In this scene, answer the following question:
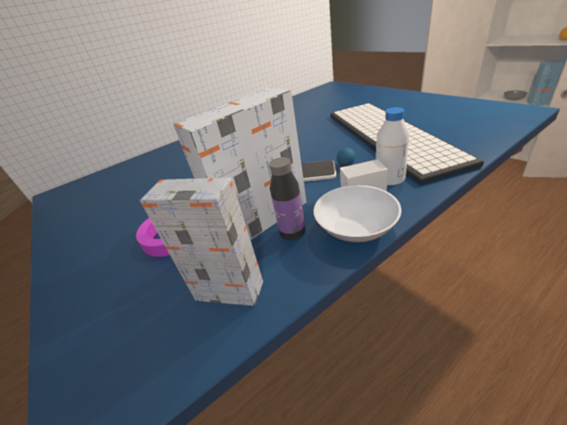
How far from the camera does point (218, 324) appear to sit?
0.364m

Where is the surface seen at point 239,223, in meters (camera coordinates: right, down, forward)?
(-0.050, 0.013, 0.329)

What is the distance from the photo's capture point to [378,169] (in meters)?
0.501

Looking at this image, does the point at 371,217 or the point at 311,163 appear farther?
the point at 311,163

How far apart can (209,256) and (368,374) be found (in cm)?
88.3

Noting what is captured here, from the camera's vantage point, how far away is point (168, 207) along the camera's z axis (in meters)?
0.296

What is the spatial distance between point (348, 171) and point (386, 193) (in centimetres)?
8.3

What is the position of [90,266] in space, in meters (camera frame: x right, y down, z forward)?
(-0.331, 0.093, 0.495)

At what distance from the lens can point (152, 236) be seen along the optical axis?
52.9 centimetres

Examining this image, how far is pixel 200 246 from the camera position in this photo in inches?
12.74

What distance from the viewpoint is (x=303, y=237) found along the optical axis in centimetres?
46.7

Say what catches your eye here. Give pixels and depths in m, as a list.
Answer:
- block (365, 175): 0.497 m
- bowl (357, 212): 0.489 m
- box (206, 238): 0.313 m
- bottle (393, 145): 0.498 m

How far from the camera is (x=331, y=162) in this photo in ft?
2.082

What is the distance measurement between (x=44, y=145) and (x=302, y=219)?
2.378 feet

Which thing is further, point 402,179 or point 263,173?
point 402,179

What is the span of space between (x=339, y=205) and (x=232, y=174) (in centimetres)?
19.3

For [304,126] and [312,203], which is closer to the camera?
[312,203]

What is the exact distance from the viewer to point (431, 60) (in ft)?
5.434
